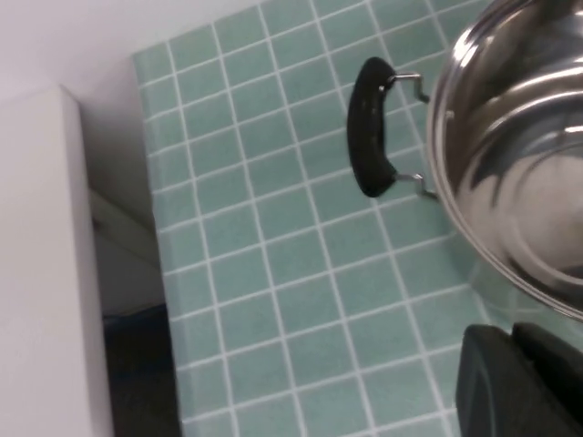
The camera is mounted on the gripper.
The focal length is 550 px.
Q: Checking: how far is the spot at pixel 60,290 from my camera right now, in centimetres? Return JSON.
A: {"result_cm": 49.0}
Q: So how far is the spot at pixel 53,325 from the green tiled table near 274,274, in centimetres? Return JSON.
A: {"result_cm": 20.2}
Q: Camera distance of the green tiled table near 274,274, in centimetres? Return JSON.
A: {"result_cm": 43.9}
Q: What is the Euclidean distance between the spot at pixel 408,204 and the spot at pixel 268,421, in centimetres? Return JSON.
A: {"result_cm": 19.4}
